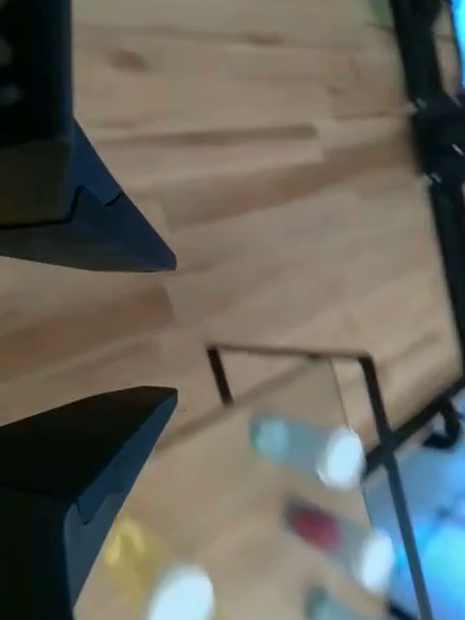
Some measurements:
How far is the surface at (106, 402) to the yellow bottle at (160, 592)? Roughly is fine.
9 cm

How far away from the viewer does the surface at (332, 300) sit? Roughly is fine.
51 cm

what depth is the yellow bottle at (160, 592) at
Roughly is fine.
15 cm

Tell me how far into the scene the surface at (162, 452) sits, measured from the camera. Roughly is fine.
22 cm

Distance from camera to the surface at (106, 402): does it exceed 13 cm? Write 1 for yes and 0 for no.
0

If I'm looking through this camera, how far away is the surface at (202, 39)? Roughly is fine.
41 cm

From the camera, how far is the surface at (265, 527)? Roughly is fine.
25 cm

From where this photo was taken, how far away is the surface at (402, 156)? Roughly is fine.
60 cm

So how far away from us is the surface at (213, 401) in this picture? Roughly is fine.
41 cm

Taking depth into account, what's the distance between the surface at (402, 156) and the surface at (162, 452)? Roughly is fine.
56 cm

